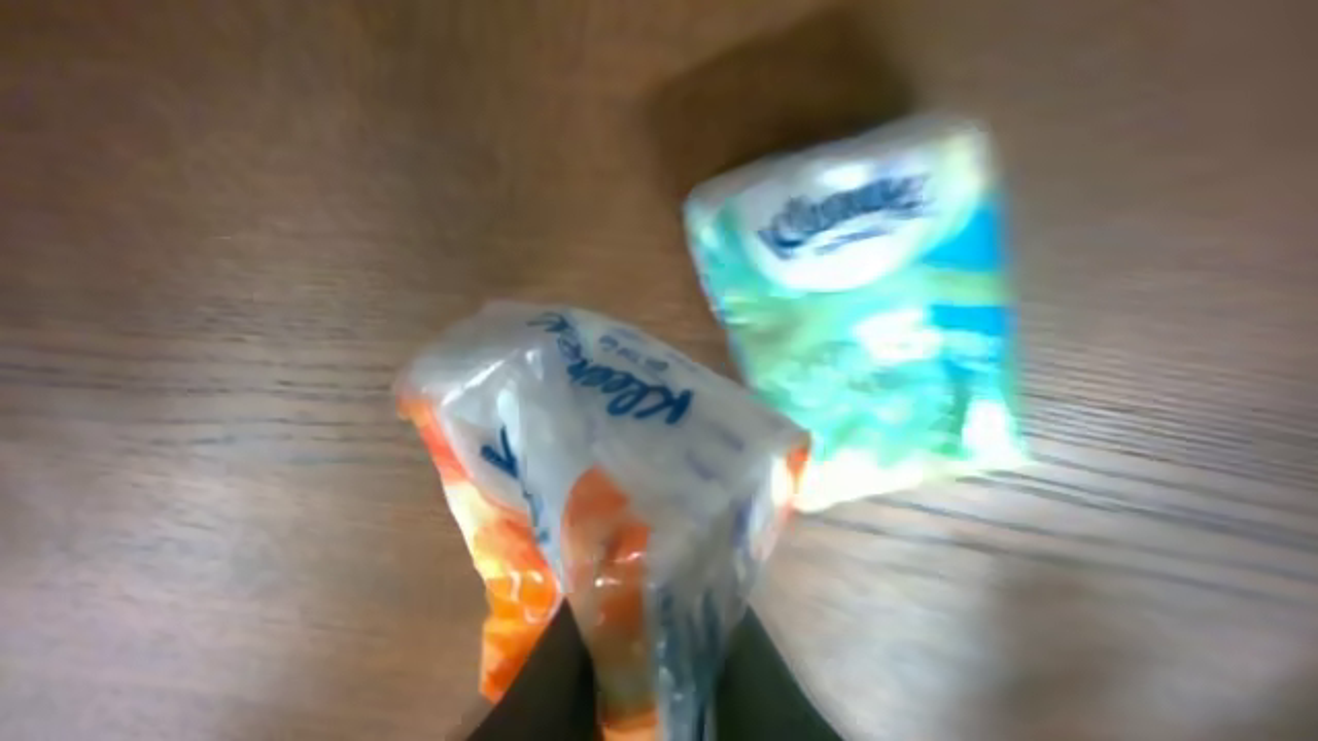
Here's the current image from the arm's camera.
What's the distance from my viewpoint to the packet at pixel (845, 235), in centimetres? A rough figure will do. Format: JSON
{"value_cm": 12}
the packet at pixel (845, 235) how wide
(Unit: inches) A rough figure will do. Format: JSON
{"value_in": 2}
